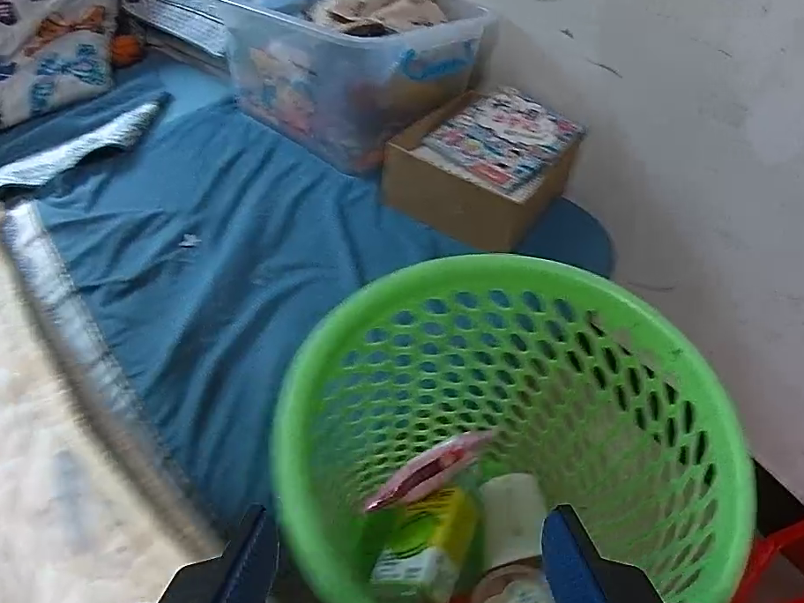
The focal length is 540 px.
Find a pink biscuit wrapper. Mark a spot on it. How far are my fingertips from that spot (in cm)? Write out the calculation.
Where the fingertips would meet: pixel (404, 520), depth ≈ 13.1 cm
Pink biscuit wrapper: pixel (439, 465), depth ≈ 40.9 cm
Ahead = object depth − fingertip depth = 40.9 − 13.1 = 27.8 cm
Right of the fingertips ≈ 2.6 cm
Down from the fingertips ≈ 3.1 cm
Total distance = √(ahead² + right² + down²) = √(27.8² + 2.6² + 3.1²) = 28.1 cm
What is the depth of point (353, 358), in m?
0.318
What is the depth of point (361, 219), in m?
0.752
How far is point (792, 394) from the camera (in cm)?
74.1
